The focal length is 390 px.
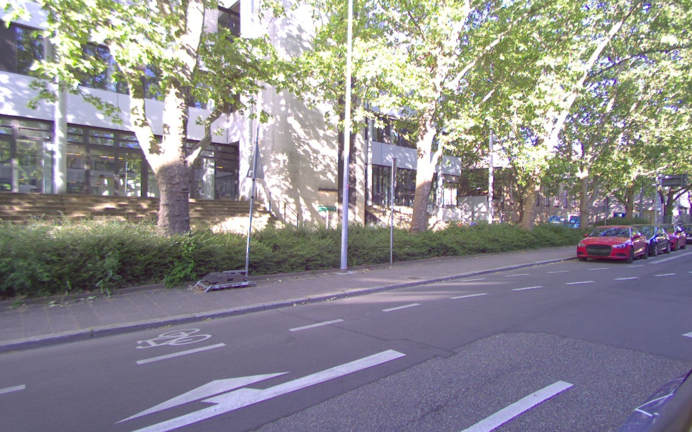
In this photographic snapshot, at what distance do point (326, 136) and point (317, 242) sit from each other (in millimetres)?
10797

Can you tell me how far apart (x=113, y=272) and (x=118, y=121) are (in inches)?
208

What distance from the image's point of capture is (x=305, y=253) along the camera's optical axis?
10.1 metres

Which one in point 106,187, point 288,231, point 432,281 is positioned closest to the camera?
point 432,281

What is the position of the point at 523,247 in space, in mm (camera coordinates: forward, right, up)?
(18124, 8188, -1390)

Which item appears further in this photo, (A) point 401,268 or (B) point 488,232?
(B) point 488,232

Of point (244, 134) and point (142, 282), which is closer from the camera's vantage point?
point (142, 282)

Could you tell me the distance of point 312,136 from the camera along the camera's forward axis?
1997 cm

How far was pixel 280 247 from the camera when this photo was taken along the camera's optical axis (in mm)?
10336

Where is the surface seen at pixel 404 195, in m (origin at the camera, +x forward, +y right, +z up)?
(28.10, 4.19, 1.43)

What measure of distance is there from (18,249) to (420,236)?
11.0 meters

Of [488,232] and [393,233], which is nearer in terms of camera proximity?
[393,233]

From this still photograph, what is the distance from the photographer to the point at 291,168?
19.2 meters

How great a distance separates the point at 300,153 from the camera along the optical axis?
19.5 m

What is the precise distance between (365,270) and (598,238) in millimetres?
10517

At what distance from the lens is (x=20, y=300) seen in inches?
242

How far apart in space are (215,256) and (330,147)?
13.2 meters

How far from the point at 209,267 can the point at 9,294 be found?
3359 millimetres

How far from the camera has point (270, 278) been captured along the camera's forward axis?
9.03 meters

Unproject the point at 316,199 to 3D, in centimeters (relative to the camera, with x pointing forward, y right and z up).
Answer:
(2013, -156, 85)

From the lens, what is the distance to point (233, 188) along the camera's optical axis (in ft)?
80.4

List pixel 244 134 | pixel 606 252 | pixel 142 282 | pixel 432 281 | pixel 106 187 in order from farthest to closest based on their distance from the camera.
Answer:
pixel 106 187
pixel 244 134
pixel 606 252
pixel 432 281
pixel 142 282

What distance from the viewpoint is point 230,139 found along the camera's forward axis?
21713 mm
